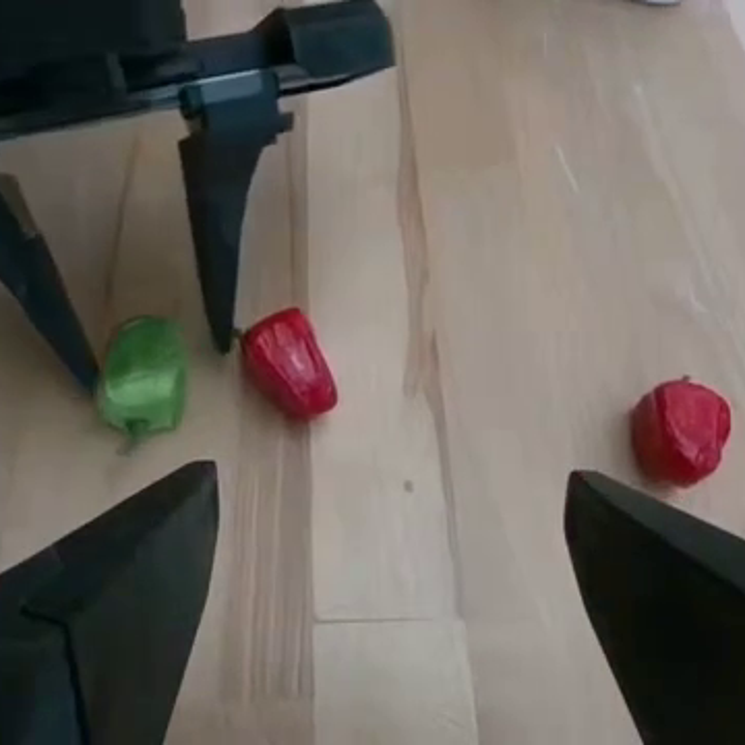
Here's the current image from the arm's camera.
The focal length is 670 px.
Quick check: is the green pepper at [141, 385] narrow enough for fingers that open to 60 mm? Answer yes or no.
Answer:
Yes
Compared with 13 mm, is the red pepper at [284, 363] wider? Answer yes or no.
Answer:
Yes
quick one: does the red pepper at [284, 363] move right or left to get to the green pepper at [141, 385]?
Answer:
Left
